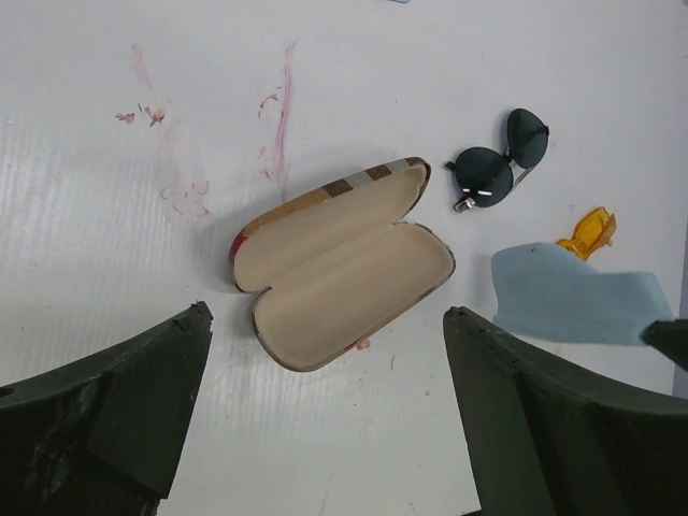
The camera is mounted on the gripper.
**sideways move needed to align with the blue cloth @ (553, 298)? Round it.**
16 cm right

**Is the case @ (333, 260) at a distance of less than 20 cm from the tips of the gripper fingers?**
yes

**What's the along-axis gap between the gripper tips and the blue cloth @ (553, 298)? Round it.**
9 cm

